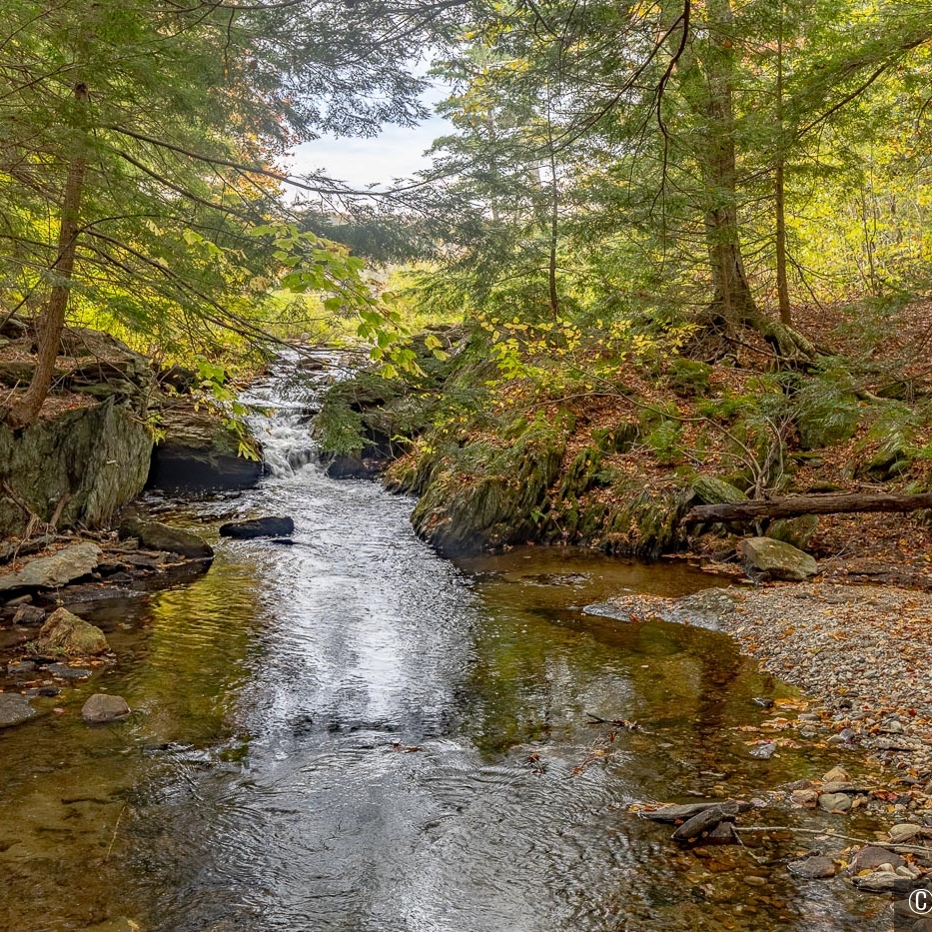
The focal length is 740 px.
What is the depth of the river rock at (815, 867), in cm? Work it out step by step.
Opposite edges: (788, 869), (836, 865)
Physical size ≈ 26.7 cm
Apparent size = √((836 - 788)² + (869 - 865)²) = 48 px
Distance from the camera = focal length · physical size / apparent size = 740 · 26.7 / 48 = 411.6 cm
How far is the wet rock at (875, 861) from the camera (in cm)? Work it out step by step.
Opposite edges: (847, 868), (901, 858)
Physical size ≈ 30.0 cm
Apparent size = √((901 - 847)² + (868 - 858)²) = 55 px
Distance from the camera = focal length · physical size / apparent size = 740 · 30.0 / 55 = 403.6 cm
